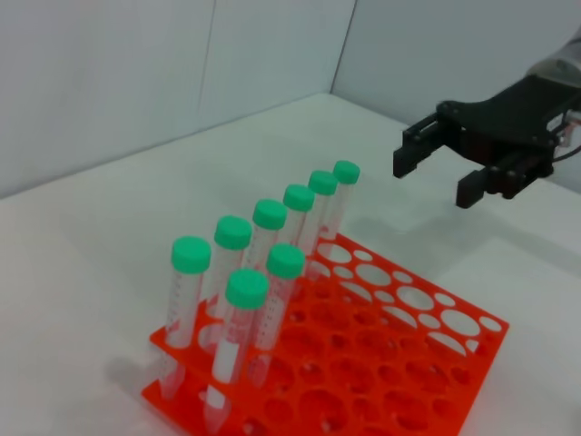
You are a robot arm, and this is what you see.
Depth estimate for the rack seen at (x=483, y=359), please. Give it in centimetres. 37.0 centimetres
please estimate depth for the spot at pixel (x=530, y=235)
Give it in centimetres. 67.7 centimetres
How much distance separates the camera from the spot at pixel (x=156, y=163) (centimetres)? 60.3 centimetres
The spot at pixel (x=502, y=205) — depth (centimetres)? 73.7 centimetres
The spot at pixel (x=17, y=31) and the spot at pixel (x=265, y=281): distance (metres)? 0.306 metres
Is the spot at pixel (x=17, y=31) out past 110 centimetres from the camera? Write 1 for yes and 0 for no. 0
